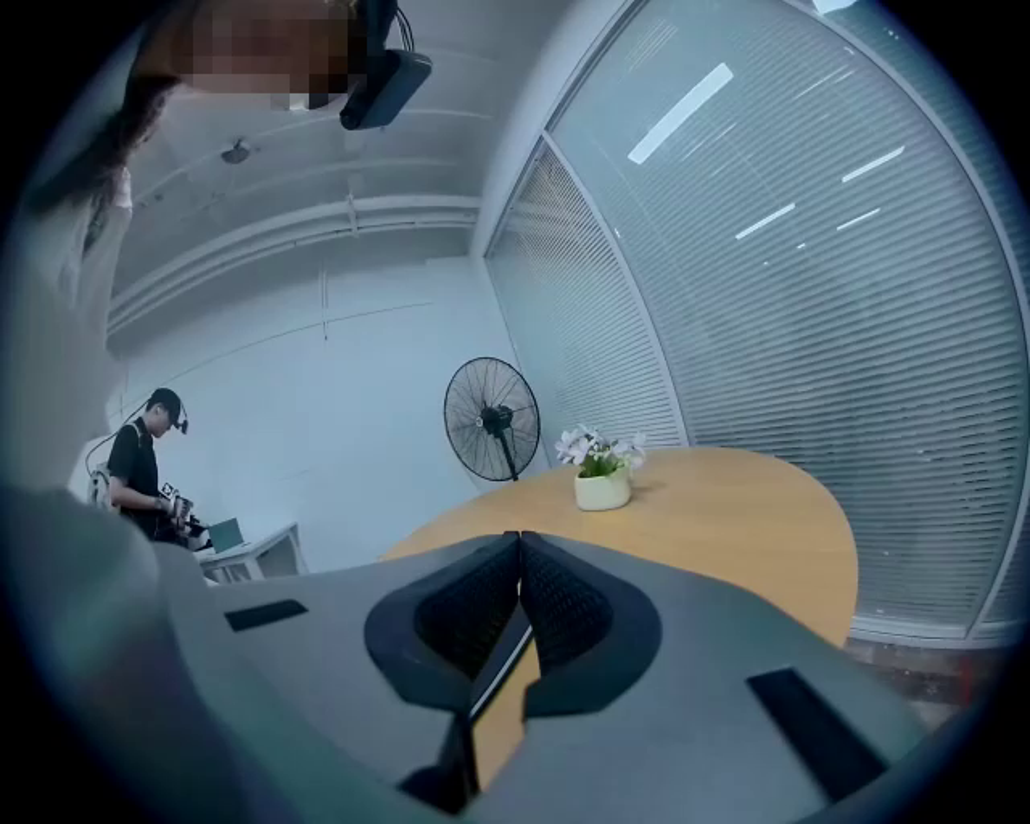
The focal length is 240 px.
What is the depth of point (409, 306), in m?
1.793
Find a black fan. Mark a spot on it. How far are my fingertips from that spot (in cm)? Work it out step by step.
Where the fingertips would meet: pixel (504, 526), depth ≈ 10.7 cm
Black fan: pixel (491, 416), depth ≈ 149.9 cm
Forward = object depth − fingertip depth = 149.9 − 10.7 = 139.2 cm
Right of the fingertips ≈ -16.4 cm
Down from the fingertips ≈ -3.0 cm
Straight-line distance = √(forward² + right² + down²) = √(139.2² + (-16.4)² + (-3.0)²) = 140.2 cm
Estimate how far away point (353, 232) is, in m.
1.380
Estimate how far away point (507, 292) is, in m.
1.666
